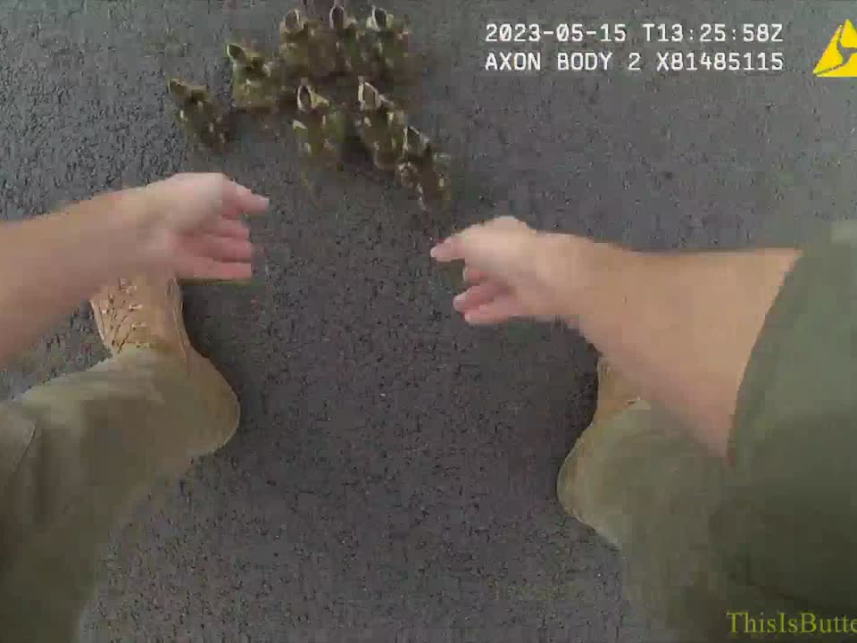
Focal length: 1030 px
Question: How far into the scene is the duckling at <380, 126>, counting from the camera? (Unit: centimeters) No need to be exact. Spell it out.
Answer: one hundred twenty centimetres

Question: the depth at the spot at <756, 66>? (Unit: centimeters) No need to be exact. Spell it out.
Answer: one hundred twenty-five centimetres

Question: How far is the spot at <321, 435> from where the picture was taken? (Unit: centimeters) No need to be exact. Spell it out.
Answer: one hundred twenty-six centimetres

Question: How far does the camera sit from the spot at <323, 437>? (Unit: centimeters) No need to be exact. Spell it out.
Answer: one hundred twenty-six centimetres

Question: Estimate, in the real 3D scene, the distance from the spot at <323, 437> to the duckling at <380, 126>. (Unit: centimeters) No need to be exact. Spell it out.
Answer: thirty-eight centimetres

